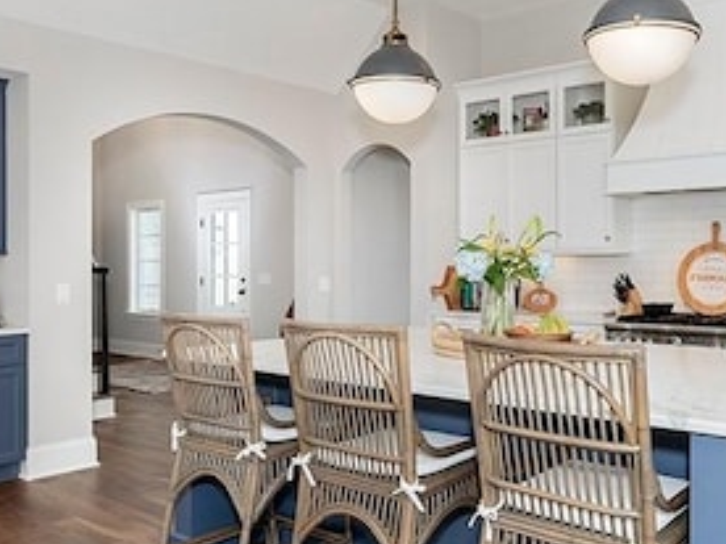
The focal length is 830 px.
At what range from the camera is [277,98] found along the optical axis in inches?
251

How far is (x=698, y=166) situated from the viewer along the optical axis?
4.57 meters

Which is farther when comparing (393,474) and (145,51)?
(145,51)

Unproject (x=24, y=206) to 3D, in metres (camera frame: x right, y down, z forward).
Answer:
(-1.97, -0.39, 5.28)

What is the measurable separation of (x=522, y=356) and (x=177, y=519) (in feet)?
7.43

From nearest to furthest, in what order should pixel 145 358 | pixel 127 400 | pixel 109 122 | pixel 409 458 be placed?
pixel 409 458 < pixel 109 122 < pixel 127 400 < pixel 145 358

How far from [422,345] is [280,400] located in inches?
25.0

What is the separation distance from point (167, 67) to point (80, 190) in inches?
39.9

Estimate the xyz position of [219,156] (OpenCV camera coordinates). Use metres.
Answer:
(-1.61, -1.35, 10.00)

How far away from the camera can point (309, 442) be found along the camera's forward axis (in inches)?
109

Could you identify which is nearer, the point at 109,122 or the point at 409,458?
the point at 409,458

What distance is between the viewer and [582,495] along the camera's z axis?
2.02 metres

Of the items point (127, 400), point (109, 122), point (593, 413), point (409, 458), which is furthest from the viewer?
point (127, 400)

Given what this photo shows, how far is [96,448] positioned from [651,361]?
3.93 metres

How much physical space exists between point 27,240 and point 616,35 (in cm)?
389

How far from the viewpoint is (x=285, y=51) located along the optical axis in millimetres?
6201

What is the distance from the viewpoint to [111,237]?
1164 cm

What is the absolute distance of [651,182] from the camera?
480 centimetres

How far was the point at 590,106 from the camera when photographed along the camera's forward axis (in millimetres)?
5332

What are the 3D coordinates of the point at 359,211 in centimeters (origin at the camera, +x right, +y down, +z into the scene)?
(0, -50, 692)

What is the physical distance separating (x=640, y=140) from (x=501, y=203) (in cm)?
118

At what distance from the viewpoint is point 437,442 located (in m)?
2.79
